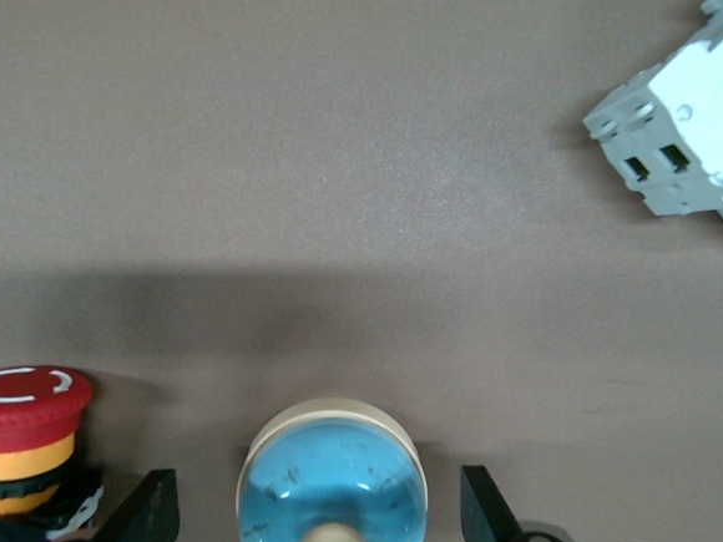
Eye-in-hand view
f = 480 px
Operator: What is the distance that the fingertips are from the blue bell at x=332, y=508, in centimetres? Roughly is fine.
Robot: roughly 3 cm
